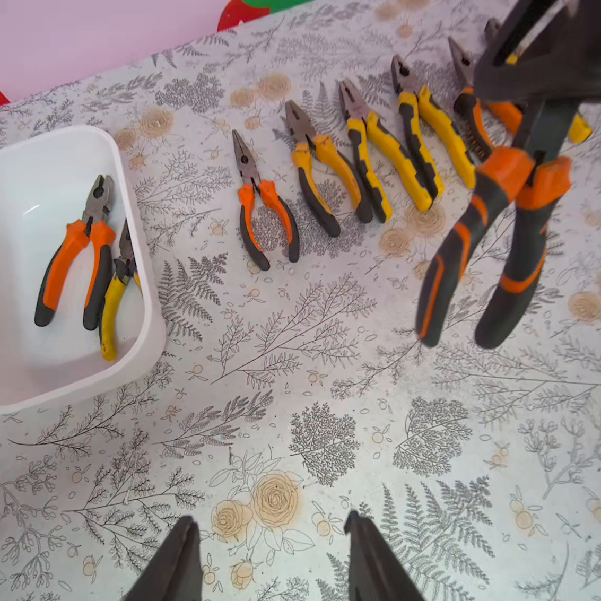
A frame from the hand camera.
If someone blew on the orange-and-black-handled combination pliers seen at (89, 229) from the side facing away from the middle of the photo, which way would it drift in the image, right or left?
Right.
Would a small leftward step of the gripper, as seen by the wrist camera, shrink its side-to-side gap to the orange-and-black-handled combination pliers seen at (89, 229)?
Yes.
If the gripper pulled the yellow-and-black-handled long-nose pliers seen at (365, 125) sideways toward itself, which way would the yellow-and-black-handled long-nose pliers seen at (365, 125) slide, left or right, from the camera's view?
Left.
